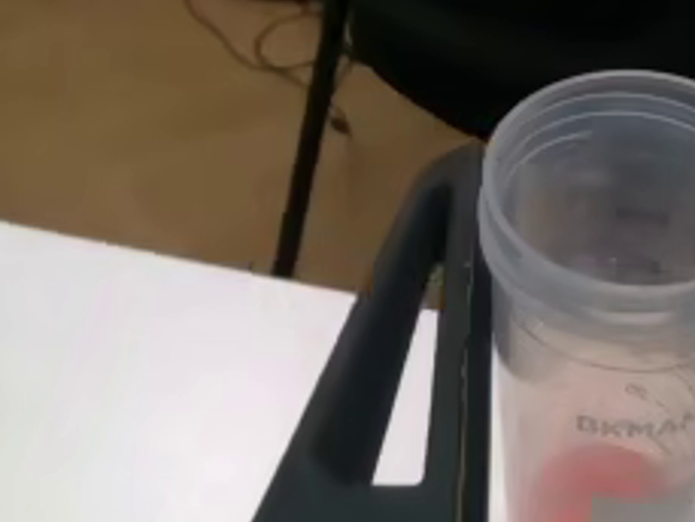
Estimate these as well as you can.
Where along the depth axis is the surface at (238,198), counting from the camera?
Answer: Approx. 159.9 cm
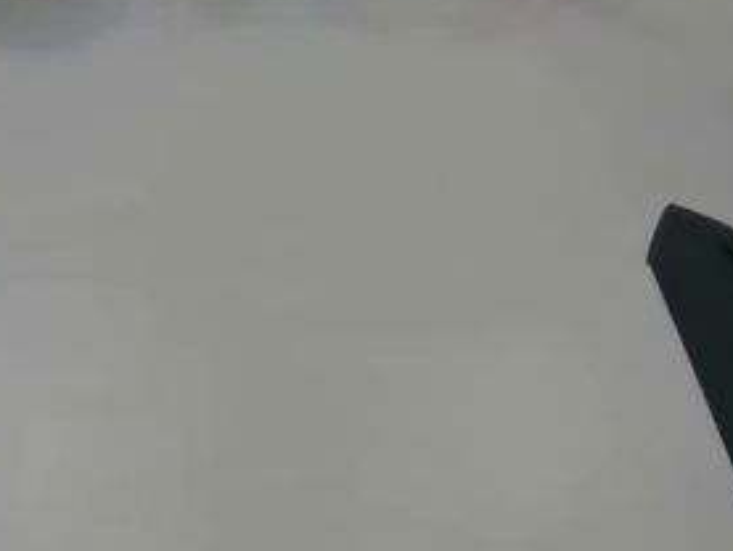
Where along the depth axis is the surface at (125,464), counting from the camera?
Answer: Approx. 25.0 cm
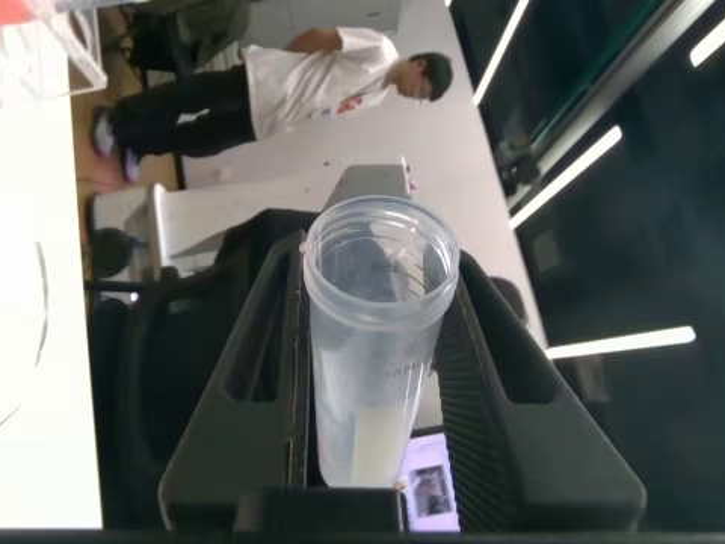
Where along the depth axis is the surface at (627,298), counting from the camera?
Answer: Approx. 403.2 cm
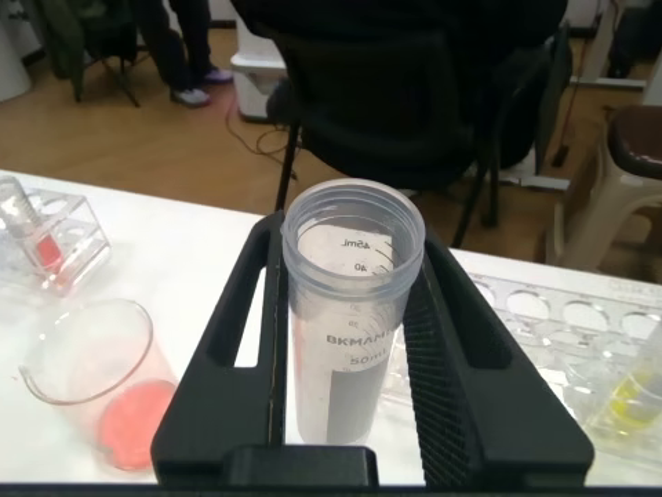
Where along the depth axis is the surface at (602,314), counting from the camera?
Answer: Approx. 31.9 cm
